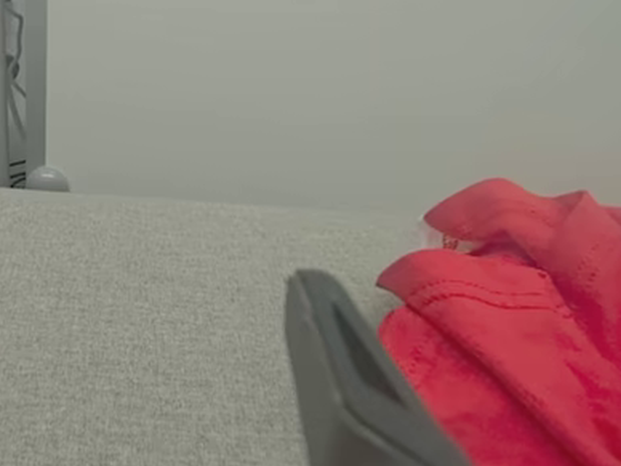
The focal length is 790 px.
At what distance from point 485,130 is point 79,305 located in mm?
477

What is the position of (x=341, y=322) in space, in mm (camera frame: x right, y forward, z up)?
(3, 100, -11)

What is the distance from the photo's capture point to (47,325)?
0.283 meters

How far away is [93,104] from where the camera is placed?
2.105 ft

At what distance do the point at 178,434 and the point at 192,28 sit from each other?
0.434 metres

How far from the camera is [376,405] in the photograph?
90 mm

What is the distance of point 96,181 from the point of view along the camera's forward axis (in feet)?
2.238

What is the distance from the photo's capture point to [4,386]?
0.250 m

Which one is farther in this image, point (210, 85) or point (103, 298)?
point (210, 85)

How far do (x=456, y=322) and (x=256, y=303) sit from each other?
8.8 centimetres

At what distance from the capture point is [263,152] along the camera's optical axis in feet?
2.249

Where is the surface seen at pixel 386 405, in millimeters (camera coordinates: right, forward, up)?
(7, 90, -18)

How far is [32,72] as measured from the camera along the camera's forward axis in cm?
61.9

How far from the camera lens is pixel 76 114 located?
0.644 metres

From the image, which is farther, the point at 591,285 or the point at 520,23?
the point at 520,23

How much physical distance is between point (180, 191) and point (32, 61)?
17.3 centimetres

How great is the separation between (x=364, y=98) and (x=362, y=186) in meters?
0.082

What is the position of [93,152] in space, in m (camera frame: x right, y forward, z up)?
(-0.185, 0.665, 0.067)

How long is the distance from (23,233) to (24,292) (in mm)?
50

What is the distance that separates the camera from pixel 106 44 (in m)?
0.615
